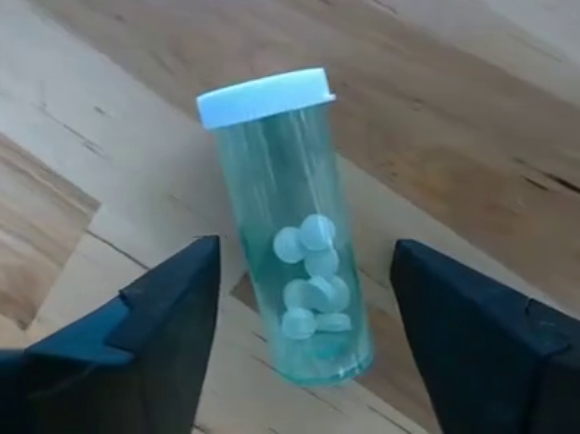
In the end effector's own frame, reaching the pale green bottle at pixel [293, 254] takes a move of 1 centimetre to the left, 1 centimetre up and 1 centimetre back.
